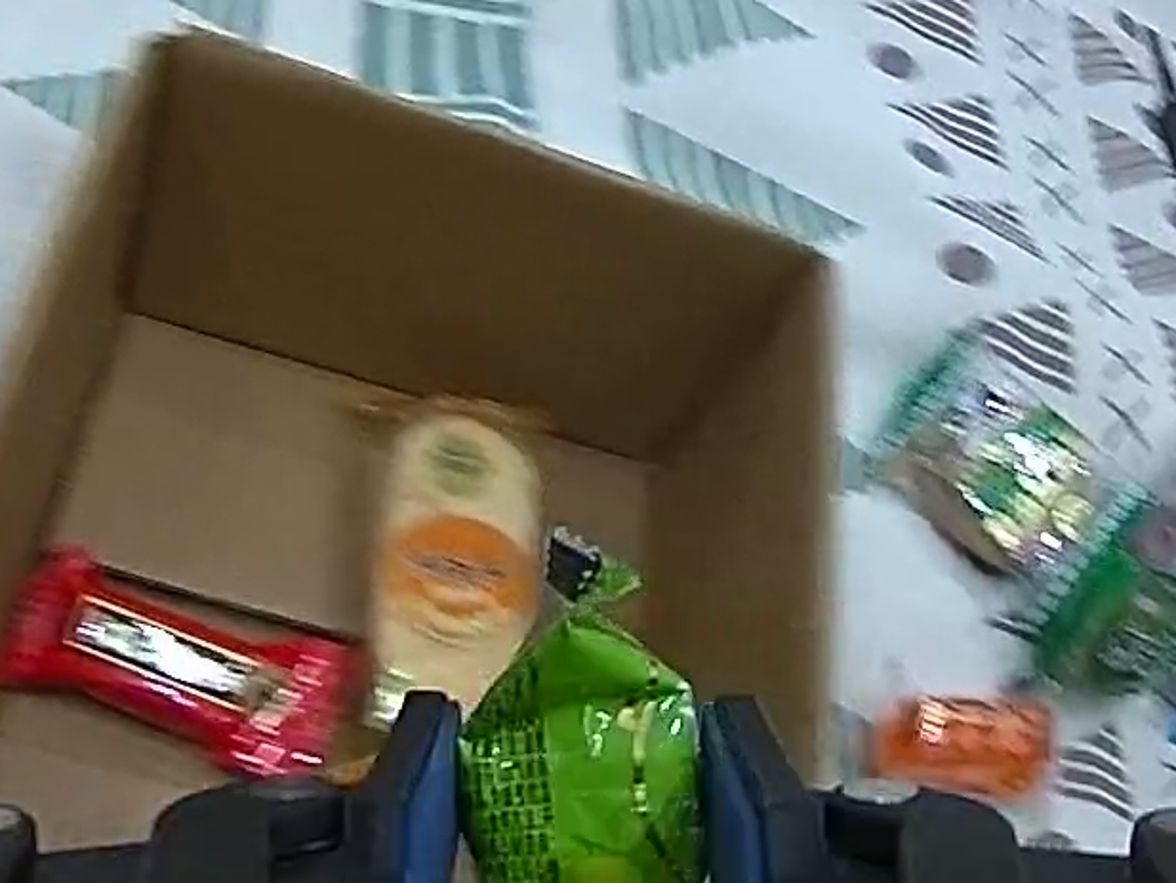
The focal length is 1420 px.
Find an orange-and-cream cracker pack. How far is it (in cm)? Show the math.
Position in the image: (454, 557)
Opposite edges: (374, 555), (543, 565)
Size in pixels = √((543 − 374)² + (565 − 555)²) = 169 px
Physical size ≈ 3.8 cm
Distance = focal length × physical size ÷ size in pixels = 1420 × 3.8 ÷ 169 = 31.9 cm
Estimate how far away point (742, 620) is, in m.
0.291
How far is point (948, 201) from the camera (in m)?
0.459
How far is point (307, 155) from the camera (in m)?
0.300
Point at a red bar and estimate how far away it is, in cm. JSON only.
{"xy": [174, 662], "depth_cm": 29.4}
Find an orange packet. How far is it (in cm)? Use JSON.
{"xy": [965, 739], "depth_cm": 35.2}
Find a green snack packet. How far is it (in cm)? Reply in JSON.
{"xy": [593, 815], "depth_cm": 12.7}
